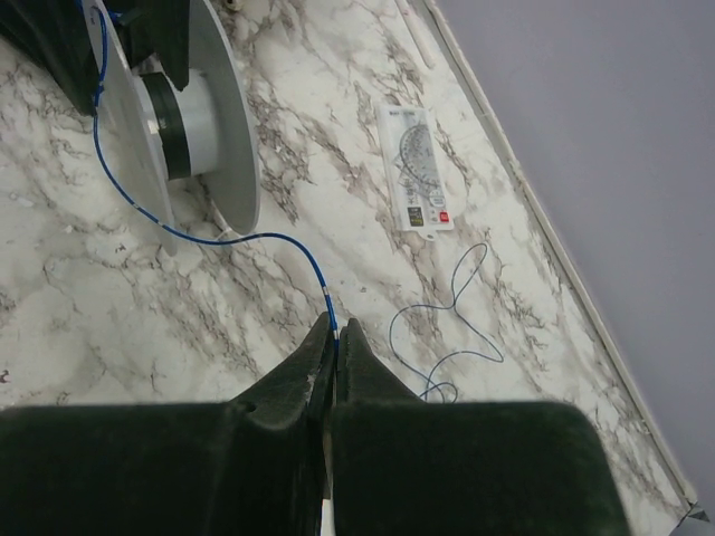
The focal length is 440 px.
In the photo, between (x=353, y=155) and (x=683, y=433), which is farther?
(x=683, y=433)

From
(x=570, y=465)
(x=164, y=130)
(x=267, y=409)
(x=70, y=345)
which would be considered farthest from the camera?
(x=70, y=345)

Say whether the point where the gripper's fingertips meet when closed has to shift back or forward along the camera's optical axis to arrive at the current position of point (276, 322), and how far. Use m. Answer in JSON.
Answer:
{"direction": "forward", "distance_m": 0.295}

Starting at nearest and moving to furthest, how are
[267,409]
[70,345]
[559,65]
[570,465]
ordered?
[570,465] → [267,409] → [70,345] → [559,65]

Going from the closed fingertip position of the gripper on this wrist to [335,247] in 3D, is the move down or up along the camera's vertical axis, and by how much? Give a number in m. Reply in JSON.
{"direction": "up", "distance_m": 0.046}

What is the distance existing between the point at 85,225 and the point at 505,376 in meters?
0.482

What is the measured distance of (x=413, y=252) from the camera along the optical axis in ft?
1.735

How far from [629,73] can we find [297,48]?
15.25 inches

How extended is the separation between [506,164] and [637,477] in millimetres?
458

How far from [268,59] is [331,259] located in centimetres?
25.6

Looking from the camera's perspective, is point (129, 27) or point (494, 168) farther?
point (494, 168)

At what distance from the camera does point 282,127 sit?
505 mm

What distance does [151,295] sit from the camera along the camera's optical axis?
406mm

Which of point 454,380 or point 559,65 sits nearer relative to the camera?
point 454,380

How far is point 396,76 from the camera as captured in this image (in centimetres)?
59.2

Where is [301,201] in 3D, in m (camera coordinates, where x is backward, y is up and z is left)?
(-0.490, 0.078, 0.067)

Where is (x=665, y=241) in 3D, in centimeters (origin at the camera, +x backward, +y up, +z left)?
(-52.0, 3.5, -36.5)

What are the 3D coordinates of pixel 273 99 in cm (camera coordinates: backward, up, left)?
(-51.0, 20.0, 10.3)

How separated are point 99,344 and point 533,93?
0.595 metres

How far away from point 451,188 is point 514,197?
0.105 m

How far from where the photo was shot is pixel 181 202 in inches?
17.29

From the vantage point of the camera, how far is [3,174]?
1.265 feet

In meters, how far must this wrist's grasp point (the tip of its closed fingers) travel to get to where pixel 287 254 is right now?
0.329

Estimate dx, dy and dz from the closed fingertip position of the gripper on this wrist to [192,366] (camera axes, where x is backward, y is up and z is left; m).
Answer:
(-0.255, -0.069, 0.150)

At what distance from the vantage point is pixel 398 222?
0.529 metres

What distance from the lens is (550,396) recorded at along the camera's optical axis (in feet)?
1.805

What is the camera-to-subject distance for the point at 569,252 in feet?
2.072
